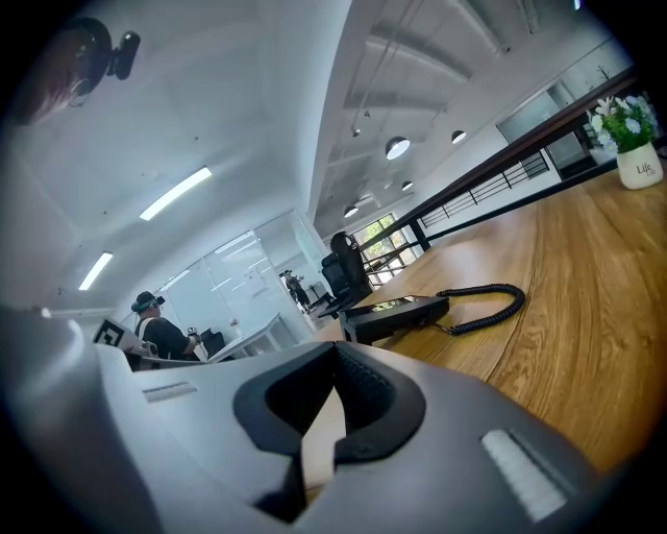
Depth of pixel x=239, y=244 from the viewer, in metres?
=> 2.742 m
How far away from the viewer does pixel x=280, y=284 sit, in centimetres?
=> 281.7 cm
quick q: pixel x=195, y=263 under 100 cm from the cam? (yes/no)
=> no
